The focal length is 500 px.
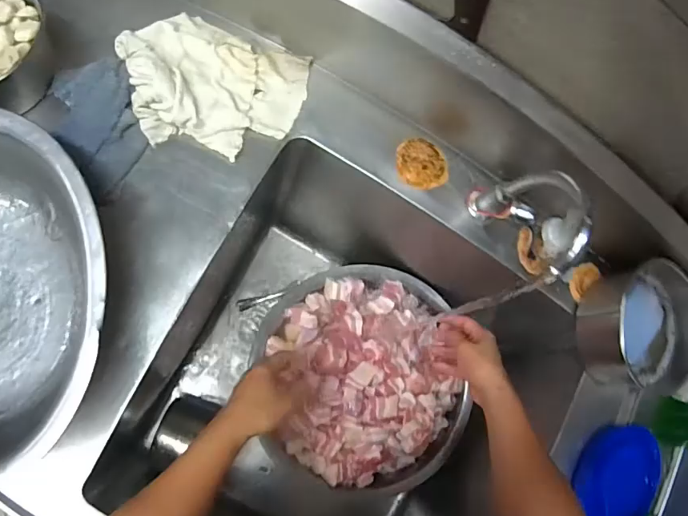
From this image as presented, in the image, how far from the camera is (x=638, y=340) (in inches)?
22.63

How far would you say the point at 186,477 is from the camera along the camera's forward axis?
0.431 m

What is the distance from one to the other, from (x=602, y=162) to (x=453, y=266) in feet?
1.281

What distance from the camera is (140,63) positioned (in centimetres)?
53.1

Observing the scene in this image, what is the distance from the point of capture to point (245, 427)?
50.8cm

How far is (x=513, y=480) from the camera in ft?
1.540

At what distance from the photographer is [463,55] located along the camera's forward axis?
0.492 meters

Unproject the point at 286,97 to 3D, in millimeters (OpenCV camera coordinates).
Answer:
(-70, -204, 603)

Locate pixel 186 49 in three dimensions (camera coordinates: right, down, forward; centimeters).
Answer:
(-19.8, -27.2, 57.7)

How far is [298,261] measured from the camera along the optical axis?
919 millimetres

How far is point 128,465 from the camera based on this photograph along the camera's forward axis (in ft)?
2.266

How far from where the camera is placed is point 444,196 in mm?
632

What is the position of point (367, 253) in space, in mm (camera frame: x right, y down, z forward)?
(42, -8, 906)
